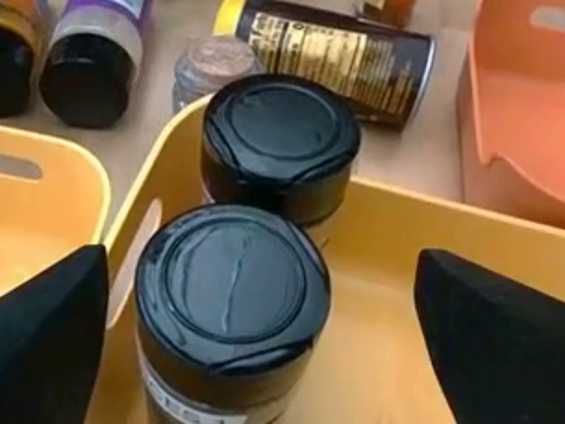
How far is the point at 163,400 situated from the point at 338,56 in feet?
0.664

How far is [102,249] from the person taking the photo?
0.102 m

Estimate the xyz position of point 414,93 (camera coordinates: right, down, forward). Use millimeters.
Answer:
(62, -57, 298)

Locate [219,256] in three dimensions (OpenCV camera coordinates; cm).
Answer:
(-1.5, 1.0, 13.5)

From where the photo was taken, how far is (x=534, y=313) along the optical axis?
8.2 cm

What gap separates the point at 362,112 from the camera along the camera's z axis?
31.1 cm

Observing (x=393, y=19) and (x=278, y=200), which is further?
(x=393, y=19)

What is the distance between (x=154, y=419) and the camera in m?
0.159

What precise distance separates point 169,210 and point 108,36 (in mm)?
121

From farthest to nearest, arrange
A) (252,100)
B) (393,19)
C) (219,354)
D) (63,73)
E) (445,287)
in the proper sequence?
(393,19)
(63,73)
(252,100)
(219,354)
(445,287)

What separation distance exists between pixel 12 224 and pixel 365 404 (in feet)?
0.516

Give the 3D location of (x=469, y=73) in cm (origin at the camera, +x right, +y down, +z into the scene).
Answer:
(9.0, -6.9, 30.6)

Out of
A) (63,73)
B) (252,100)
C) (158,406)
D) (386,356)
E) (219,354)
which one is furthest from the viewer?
(63,73)

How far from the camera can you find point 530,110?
1.140 ft

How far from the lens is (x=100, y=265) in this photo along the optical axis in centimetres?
9.6

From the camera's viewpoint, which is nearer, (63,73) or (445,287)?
(445,287)

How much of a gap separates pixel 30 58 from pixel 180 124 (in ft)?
0.436

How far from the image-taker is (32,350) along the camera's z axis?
0.226ft

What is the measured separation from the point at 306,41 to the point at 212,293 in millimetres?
195

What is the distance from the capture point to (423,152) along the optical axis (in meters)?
0.322

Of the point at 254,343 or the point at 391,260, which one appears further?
the point at 391,260

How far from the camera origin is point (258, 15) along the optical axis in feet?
0.971
